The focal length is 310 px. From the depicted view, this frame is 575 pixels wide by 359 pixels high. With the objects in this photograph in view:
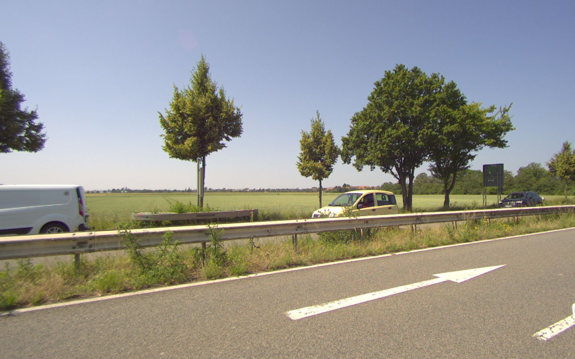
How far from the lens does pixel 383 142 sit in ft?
86.6

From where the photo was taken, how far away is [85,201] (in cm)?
978

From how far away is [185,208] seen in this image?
15.2 metres

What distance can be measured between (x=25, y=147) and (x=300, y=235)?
1699 centimetres

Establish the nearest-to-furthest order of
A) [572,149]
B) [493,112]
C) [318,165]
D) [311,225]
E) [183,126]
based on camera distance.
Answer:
[311,225]
[183,126]
[318,165]
[493,112]
[572,149]

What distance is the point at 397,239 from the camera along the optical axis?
7.50 meters

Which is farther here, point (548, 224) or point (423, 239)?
point (548, 224)

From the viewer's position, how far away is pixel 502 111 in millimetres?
29238

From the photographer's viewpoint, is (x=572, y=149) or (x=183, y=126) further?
(x=572, y=149)

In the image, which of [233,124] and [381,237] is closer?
[381,237]

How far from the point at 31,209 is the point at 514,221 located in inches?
625

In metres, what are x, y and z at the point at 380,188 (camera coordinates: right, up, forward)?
(3.63, -0.33, 12.01)

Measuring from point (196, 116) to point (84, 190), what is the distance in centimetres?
1039

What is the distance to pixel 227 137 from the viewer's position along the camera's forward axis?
2178cm

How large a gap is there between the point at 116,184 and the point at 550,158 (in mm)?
64840

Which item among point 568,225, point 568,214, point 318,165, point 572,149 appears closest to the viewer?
point 568,225

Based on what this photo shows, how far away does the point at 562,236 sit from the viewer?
894cm

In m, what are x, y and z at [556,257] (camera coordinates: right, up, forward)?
(5.60, -1.56, 6.39)

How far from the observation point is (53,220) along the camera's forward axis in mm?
9255

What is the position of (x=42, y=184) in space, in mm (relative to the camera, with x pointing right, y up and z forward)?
(-7450, -130, 9419)

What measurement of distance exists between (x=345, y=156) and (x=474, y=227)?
78.4 ft

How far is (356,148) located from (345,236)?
22225mm

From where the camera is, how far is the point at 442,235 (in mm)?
8282
